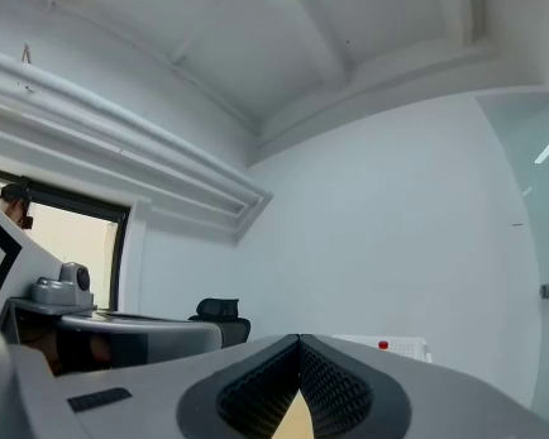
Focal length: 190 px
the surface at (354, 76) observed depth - 5.7 ft.
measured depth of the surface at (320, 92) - 6.5 ft.
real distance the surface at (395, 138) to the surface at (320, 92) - 3.9 ft.
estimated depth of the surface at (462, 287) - 2.4 ft.
